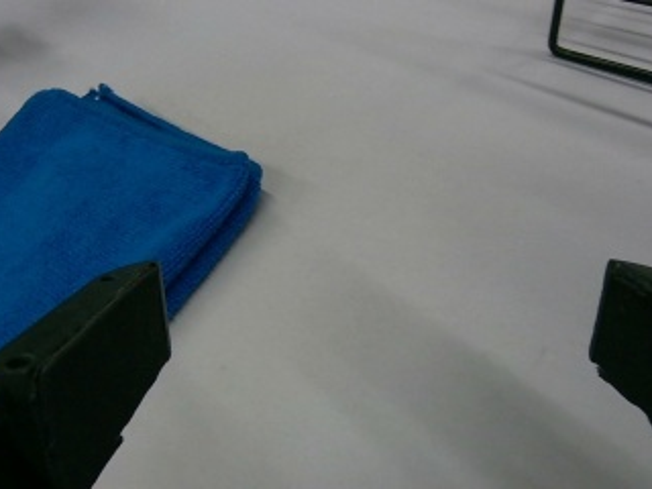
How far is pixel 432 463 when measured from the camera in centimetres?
12.7

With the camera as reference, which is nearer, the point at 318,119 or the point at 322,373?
the point at 322,373

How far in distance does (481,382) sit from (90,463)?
11.0 centimetres

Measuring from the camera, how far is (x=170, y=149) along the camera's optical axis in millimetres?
210

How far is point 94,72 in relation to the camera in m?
0.309

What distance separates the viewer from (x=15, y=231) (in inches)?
8.28

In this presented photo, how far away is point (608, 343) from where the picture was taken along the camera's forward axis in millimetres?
85

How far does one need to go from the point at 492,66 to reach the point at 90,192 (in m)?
0.207

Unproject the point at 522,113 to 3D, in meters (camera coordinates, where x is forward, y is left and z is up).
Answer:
(0.198, -0.089, 0.060)

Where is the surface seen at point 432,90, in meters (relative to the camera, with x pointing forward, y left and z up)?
(0.221, -0.054, 0.077)

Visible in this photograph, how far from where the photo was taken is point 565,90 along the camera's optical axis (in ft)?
0.657

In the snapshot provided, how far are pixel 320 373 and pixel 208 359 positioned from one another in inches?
1.70

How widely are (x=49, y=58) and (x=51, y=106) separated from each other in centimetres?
12.5

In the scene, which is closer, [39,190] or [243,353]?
[243,353]

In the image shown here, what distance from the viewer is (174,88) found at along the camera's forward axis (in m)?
0.274

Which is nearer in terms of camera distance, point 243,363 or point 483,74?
point 243,363

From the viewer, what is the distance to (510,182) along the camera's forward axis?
0.583ft
